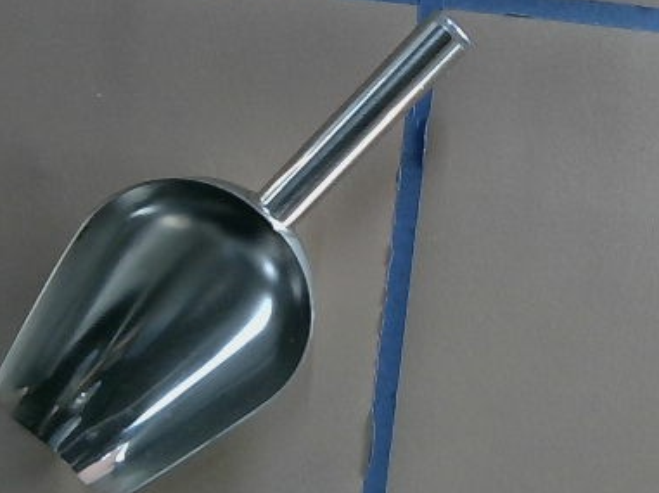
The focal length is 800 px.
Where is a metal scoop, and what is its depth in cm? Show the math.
Pixel: (168, 322)
Edges: (46, 441), (459, 28)
Apparent span = sqrt((459 - 46)^2 + (441 - 28)^2) = 584 px
Physical span ≈ 23.4 cm
Distance = focal length * physical span / apparent span = 800 * 23.4 / 584 = 32.1 cm
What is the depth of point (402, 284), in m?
0.342
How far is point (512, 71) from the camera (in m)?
0.336
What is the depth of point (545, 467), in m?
0.348
